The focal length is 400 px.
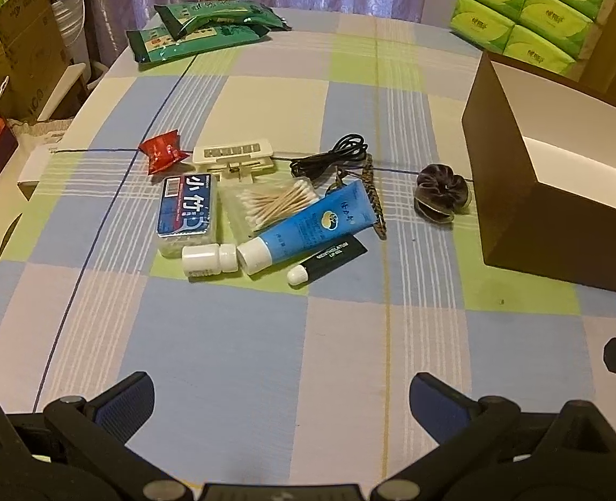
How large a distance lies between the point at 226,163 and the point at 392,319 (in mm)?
226

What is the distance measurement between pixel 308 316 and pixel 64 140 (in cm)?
40.5

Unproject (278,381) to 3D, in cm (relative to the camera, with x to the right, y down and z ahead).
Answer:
(-2.2, 10.1, 29.9)

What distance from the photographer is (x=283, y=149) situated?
0.451 m

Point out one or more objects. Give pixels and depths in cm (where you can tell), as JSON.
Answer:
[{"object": "red wrapper", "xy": [162, 153], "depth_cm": 41.2}, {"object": "white bottle", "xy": [209, 260], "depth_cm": 33.3}, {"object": "blue-labelled pack", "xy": [189, 206], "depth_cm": 35.9}, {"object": "dark scrunchie", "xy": [443, 193], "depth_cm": 40.1}, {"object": "black cable", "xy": [333, 155]}, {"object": "black lip balm", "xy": [327, 260], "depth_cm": 35.5}]

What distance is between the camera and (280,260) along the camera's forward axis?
0.349 m

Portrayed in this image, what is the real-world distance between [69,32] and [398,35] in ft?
4.023

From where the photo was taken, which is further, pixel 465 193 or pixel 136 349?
pixel 465 193

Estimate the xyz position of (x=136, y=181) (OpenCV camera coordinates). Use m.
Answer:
(-0.190, -0.080, 0.416)

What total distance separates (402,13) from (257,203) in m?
1.421

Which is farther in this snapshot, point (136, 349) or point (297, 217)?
point (297, 217)

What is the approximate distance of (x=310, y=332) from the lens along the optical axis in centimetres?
32.6

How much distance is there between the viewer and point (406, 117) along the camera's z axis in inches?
19.81

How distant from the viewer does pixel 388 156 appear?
1.494ft

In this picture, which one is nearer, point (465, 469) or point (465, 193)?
point (465, 469)

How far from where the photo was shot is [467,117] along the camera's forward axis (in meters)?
0.483

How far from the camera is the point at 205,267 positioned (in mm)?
334

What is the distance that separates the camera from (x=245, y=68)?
1.807 feet
